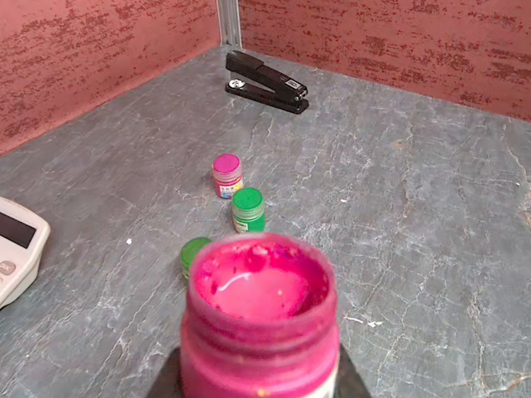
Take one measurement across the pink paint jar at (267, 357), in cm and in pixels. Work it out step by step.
Physical size: about 2.9 cm
Opposite edges: (180, 360), (339, 355)
Size in pixels = sqrt((339 - 180)^2 + (360 - 355)^2) = 159 px
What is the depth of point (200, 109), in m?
0.620
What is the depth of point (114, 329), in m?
0.329
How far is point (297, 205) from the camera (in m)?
0.434
